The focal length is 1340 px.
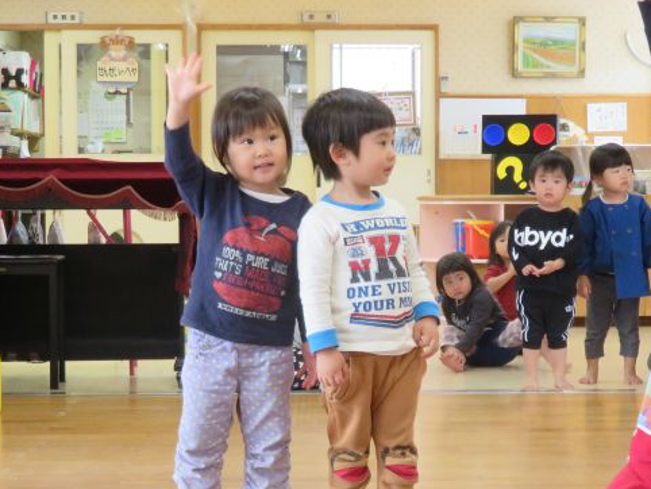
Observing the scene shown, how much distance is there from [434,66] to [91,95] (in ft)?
9.32

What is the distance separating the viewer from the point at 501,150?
719cm

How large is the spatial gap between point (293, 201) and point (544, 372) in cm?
356

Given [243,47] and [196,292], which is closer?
[196,292]

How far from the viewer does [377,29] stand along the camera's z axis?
11112mm

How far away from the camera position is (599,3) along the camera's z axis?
1116cm

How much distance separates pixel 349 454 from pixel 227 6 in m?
8.81

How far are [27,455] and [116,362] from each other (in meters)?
2.97

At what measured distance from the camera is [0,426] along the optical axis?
4402 mm

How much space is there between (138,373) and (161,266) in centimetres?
86

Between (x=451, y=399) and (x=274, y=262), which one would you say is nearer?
(x=274, y=262)

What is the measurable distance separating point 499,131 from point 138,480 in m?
4.13

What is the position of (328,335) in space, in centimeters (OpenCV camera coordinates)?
(1, 17, 257)

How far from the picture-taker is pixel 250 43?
11151mm

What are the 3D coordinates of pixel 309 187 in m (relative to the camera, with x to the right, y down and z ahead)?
(-0.13, -0.47, 10.98)

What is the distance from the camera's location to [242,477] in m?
3.56

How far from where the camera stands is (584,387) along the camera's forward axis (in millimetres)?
5461

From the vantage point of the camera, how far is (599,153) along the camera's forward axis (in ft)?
19.0

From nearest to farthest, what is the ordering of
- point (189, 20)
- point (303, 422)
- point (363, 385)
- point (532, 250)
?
point (363, 385) < point (303, 422) < point (532, 250) < point (189, 20)

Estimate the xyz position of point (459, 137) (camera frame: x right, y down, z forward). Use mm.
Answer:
(1105, -882, 11074)

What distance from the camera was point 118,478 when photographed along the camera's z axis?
3511 mm

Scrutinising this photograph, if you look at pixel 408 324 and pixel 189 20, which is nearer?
pixel 408 324

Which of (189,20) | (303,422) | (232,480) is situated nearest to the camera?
(232,480)
